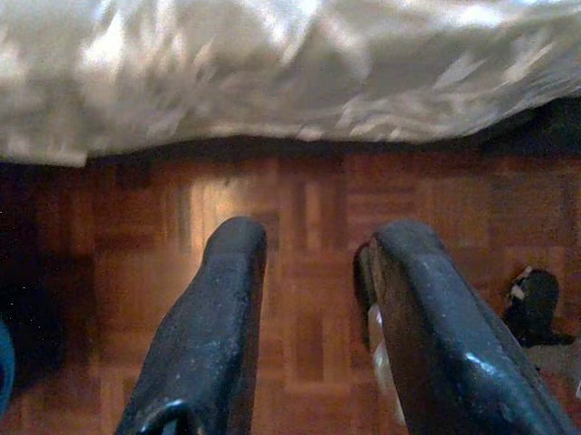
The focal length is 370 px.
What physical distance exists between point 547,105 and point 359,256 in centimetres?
37.1

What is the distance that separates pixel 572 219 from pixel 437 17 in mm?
574

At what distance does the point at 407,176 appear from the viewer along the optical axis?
0.668 m

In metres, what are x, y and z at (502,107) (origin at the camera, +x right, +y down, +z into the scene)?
(0.201, -0.105, 0.343)

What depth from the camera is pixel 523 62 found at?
28.1 centimetres

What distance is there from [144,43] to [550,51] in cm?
30.8

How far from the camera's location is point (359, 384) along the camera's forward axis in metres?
0.688

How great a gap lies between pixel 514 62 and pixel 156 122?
33.3 centimetres

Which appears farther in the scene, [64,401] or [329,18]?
[64,401]

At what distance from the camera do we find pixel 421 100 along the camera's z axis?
1.120 ft

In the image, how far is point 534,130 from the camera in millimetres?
435

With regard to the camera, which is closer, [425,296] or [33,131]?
[425,296]

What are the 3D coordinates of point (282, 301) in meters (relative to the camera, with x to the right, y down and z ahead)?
(-0.017, 0.161, 0.699)

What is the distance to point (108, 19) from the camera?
0.271 meters

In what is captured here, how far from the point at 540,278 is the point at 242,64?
0.635m

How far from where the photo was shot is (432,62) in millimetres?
288

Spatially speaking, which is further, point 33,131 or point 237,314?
point 33,131

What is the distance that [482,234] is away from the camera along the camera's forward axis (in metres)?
0.659

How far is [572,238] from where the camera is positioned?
0.642m

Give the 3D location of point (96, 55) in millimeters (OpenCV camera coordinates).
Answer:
(-154, -128, 286)

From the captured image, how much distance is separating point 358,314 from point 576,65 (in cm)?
50.8

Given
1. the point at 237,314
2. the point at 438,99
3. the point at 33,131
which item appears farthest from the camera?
the point at 33,131

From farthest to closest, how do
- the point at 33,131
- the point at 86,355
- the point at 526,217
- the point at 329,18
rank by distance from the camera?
the point at 86,355 → the point at 526,217 → the point at 33,131 → the point at 329,18
